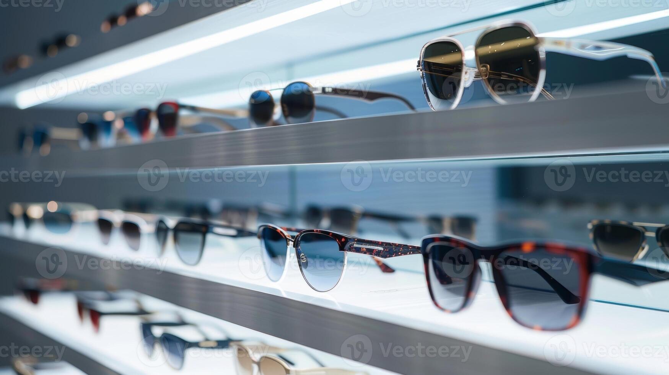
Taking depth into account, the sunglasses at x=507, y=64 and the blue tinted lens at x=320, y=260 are 23.6 cm apart.
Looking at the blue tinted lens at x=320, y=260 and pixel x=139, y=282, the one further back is pixel x=139, y=282.
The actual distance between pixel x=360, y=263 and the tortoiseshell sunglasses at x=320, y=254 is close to 10.7 cm.
